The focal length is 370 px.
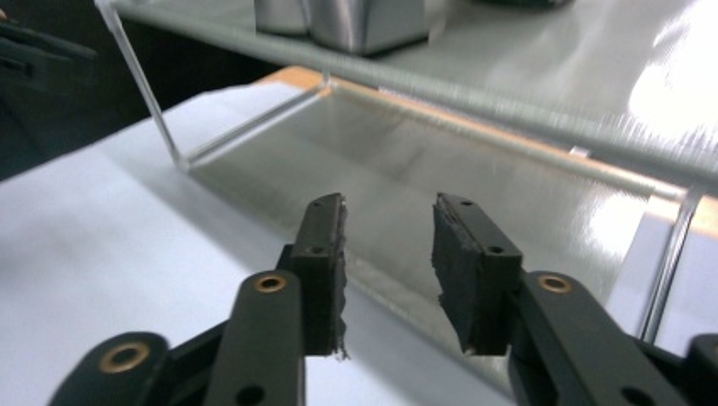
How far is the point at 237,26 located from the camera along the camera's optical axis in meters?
0.236

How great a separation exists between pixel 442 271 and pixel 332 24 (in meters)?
0.140

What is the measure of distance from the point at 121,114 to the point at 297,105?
36.46 inches

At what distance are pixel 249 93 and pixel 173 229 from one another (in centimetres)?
28.7

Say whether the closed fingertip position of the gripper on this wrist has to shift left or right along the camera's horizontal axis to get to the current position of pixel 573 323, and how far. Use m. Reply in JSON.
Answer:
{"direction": "right", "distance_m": 0.026}

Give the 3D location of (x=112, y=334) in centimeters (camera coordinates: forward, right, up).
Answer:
(29.3, -19.7, -10.6)

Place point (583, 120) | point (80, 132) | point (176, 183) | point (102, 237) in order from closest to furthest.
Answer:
point (583, 120)
point (102, 237)
point (176, 183)
point (80, 132)

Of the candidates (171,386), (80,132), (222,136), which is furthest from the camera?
(80,132)

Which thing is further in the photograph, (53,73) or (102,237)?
(102,237)

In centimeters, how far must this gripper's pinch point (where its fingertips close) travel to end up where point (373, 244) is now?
22.8

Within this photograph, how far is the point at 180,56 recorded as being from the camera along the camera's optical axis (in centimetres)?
122.4

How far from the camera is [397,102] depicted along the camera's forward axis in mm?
519

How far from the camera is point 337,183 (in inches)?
15.89

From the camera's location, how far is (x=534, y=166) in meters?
0.399

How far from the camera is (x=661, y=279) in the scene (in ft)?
0.947

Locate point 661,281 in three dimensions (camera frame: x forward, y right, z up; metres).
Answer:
(0.287, 0.238, -0.062)

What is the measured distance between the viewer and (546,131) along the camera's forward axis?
0.128m

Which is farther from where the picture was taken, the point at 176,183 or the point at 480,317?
the point at 176,183

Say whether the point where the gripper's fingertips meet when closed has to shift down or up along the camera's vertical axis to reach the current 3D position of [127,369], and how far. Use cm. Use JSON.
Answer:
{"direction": "down", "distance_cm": 1.7}

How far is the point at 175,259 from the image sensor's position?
0.345 metres

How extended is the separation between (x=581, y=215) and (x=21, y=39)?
0.465 m

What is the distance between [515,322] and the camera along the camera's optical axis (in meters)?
0.072

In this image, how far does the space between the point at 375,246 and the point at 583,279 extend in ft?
0.567

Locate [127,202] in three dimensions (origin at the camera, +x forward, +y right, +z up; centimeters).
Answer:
(41.2, -26.0, 0.0)

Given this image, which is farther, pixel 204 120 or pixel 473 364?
pixel 204 120

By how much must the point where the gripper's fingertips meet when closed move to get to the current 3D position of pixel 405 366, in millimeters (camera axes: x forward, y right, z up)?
(145, 24, -108)

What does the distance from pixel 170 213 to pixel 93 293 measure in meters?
0.103
